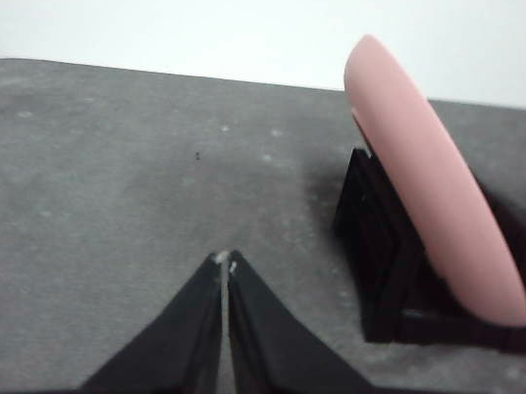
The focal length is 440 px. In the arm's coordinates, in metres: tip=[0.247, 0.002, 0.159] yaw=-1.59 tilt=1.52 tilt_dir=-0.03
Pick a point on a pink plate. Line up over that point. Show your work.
Pink plate: pixel (433, 188)
Going straight down, the gripper lands: below the image
Offset right in the image ~ 0.101 m
Offset up in the image ~ 0.090 m
Image right, in the arm's axes = (cos(yaw), sin(yaw)) = (cos(-1.59), sin(-1.59)) = (-0.019, -1.000)
Image up, in the arm's axes = (-sin(yaw), cos(yaw)) = (1.000, -0.019)
Move = offset right * image right + offset up * image up = 0.101 * (-0.019, -1.000) + 0.090 * (1.000, -0.019) = (0.088, -0.103) m
Target = tip + move = (0.247, 0.002) + (0.088, -0.103) = (0.335, -0.101) m
Distance to move = sqrt(0.088**2 + (-0.103)**2) = 0.135 m
Already lined up (within 0.02 m)? 0.135 >= 0.02, so no
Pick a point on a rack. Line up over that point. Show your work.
Rack: pixel (386, 248)
Going straight down, the gripper lands: below the image
Offset right in the image ~ 0.107 m
Offset up in the image ~ 0.128 m
Image right, in the arm's axes = (cos(yaw), sin(yaw)) = (cos(-1.59), sin(-1.59)) = (-0.019, -1.000)
Image up, in the arm's axes = (-sin(yaw), cos(yaw)) = (1.000, -0.019)
Move = offset right * image right + offset up * image up = 0.107 * (-0.019, -1.000) + 0.128 * (1.000, -0.019) = (0.126, -0.109) m
Target = tip + move = (0.247, 0.002) + (0.126, -0.109) = (0.373, -0.107) m
Distance to move = sqrt(0.126**2 + (-0.109)**2) = 0.167 m
Already lined up (within 0.02 m)? 0.167 >= 0.02, so no
